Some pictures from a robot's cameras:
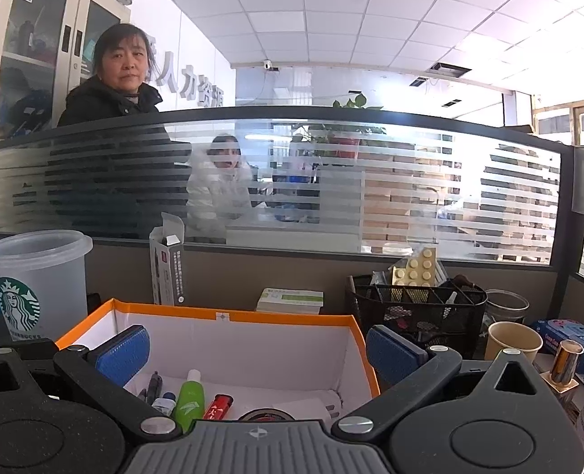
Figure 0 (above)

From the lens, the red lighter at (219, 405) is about 11.5 inches away.
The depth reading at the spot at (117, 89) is 31.1 inches.
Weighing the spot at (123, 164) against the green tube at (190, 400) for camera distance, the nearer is the green tube at (190, 400).
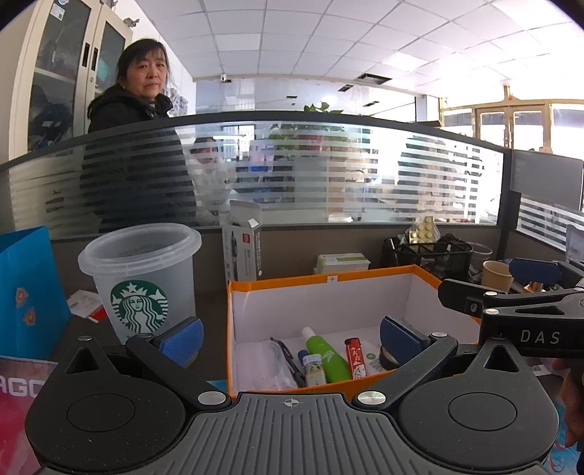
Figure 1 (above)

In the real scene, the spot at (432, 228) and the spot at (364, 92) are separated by 202.3 inches, point to point.
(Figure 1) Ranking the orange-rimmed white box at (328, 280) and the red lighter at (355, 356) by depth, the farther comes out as the orange-rimmed white box.
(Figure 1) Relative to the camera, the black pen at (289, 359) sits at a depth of 13.4 inches.
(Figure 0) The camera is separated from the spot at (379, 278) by 18.5 inches.
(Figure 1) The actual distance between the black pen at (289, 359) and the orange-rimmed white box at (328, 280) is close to 4.7 inches.
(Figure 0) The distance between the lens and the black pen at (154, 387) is 13.3 inches.
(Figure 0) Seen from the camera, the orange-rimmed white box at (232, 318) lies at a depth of 13.8 inches.
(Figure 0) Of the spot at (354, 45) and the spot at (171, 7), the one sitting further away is the spot at (354, 45).
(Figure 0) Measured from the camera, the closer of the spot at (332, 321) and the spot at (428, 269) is the spot at (332, 321).
